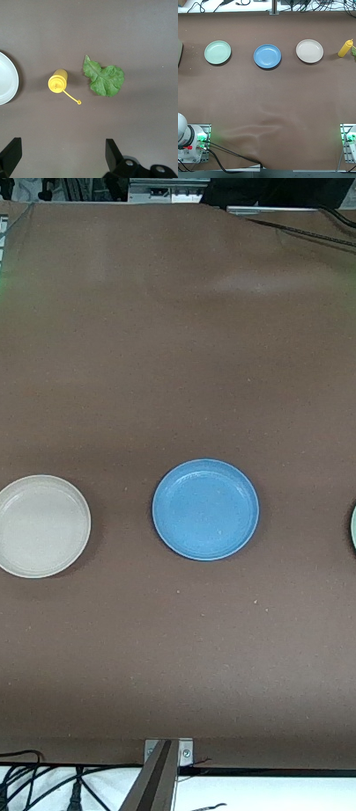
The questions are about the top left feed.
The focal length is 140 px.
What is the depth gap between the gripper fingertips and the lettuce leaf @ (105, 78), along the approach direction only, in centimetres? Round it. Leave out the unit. 34
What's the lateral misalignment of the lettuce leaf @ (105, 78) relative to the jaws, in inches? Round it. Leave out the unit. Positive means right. 5
